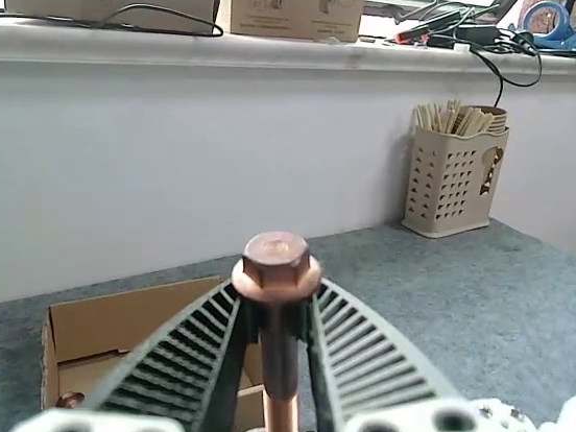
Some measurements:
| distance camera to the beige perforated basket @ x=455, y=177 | 0.69 meters. |
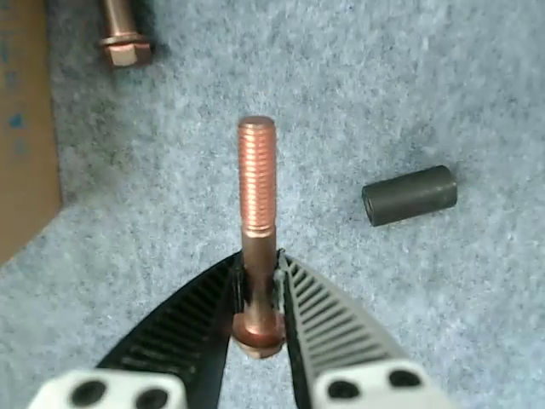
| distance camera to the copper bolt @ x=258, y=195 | 0.11 meters. |
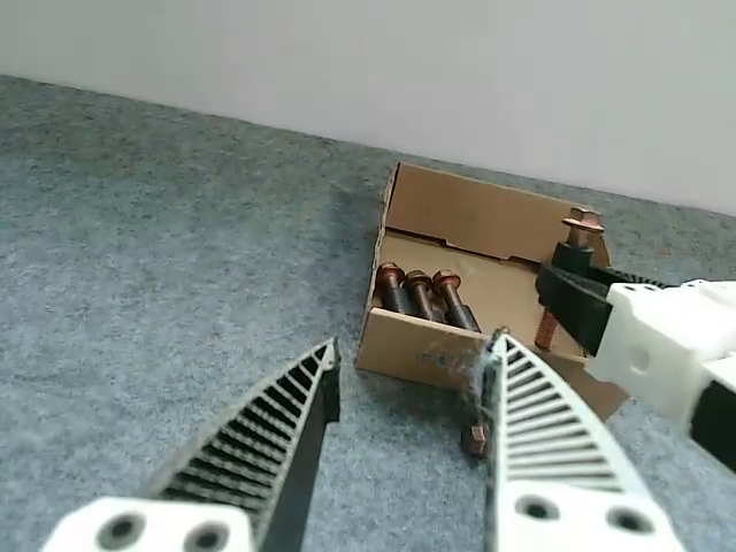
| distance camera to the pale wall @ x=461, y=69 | 0.45 meters. |
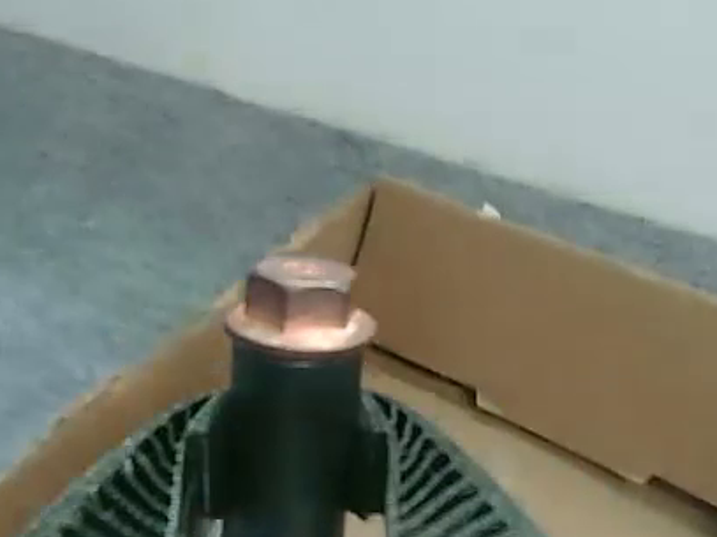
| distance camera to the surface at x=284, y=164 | 0.34 meters. |
